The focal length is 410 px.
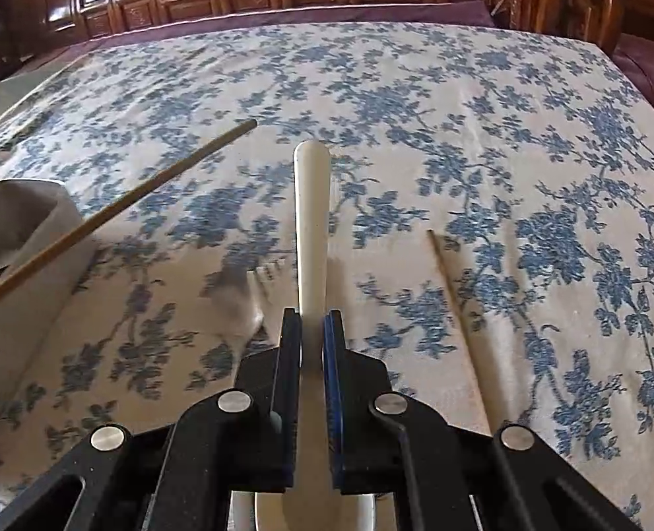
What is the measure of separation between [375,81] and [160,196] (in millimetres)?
253

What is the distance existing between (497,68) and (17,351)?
531 millimetres

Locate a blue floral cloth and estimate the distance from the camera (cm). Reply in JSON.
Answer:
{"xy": [513, 147], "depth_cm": 30.1}

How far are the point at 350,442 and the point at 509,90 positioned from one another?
0.409 meters

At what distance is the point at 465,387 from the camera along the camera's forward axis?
181 millimetres

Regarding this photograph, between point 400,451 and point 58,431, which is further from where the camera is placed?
point 58,431

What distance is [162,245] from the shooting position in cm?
26.5

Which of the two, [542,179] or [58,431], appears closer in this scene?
[58,431]

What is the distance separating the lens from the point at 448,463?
0.066 m

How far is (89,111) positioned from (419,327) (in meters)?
0.496

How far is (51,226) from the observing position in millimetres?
214

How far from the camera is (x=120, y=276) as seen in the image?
0.249 metres

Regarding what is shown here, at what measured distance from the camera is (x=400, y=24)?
0.536 m

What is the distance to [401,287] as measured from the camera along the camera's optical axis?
22.5cm

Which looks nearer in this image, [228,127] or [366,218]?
[366,218]

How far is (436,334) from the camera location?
7.98 inches

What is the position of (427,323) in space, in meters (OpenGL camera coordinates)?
(0.052, -0.031, -0.208)

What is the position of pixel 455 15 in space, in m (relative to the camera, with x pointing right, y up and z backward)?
(0.347, 0.644, -0.880)

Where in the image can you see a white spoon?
[310, 227]
